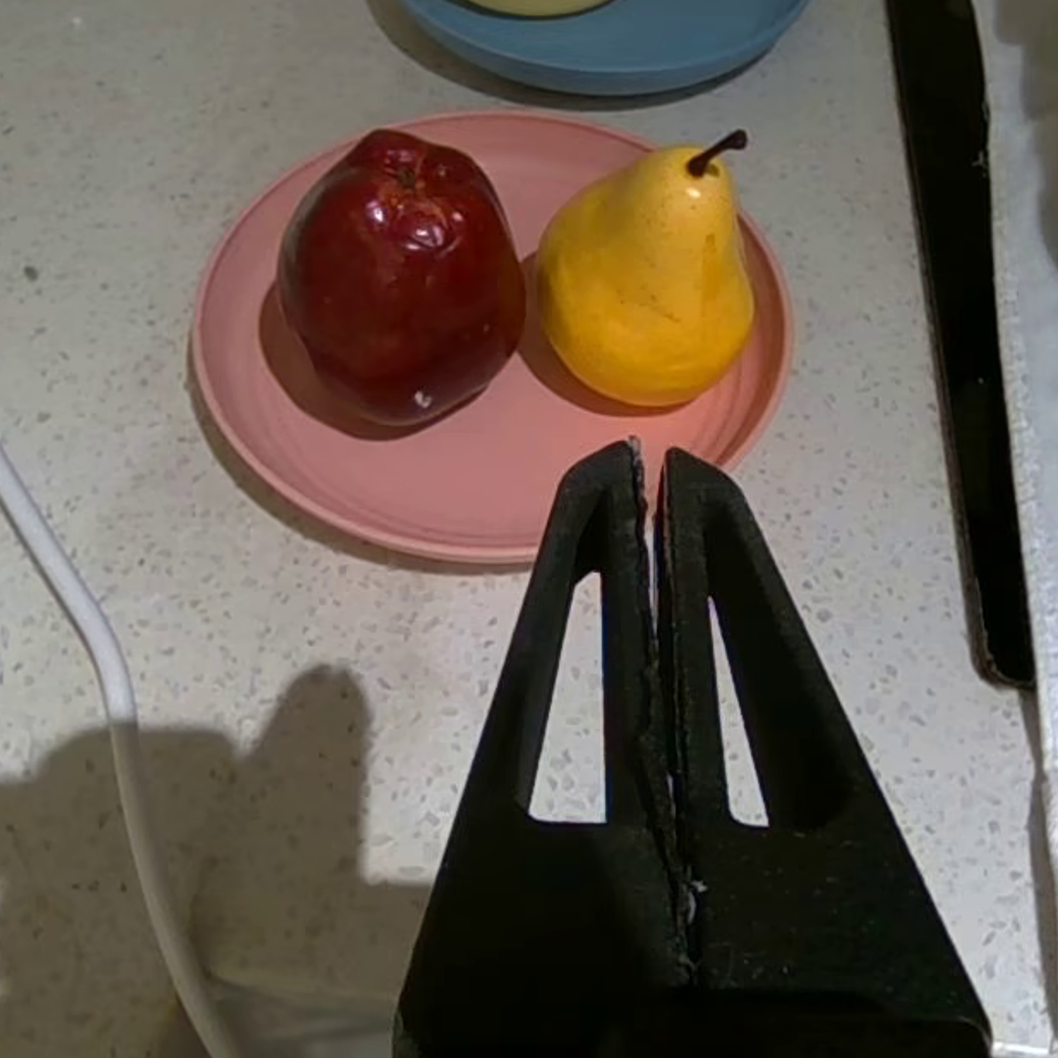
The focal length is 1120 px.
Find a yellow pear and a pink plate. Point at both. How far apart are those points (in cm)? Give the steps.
Yellow pear: pixel (642, 251), depth ≈ 32.9 cm
Pink plate: pixel (436, 491), depth ≈ 36.1 cm
Difference across the image ≈ 9.4 cm
Depth difference = 36.1 − 32.9 = 3.2 cm
Straight-line distance = √(difference across the image² + depth difference²) = √(9.4² + 3.2²) = 9.9 cm
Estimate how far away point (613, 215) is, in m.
0.33
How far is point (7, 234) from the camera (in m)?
0.42
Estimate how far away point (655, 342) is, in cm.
34.8
